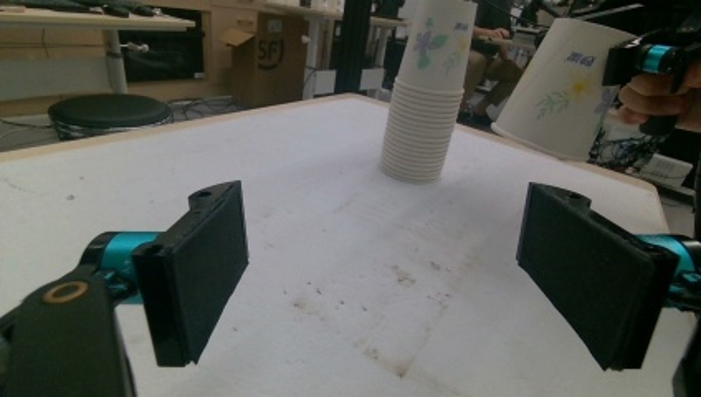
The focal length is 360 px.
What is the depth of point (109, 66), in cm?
165.9
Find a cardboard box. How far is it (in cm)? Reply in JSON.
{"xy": [268, 52], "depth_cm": 250.9}
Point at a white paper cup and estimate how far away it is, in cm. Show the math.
Location: (553, 111)
Edges: (528, 68), (608, 103)
Size in the image = sqrt((608 - 528)^2 + (103 - 68)^2) = 87 px
Physical size: about 5.6 cm
Distance from the camera = focal length * physical size / size in the image = 360 * 5.6 / 87 = 23.2 cm
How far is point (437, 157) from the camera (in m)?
0.38
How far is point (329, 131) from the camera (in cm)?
51.1
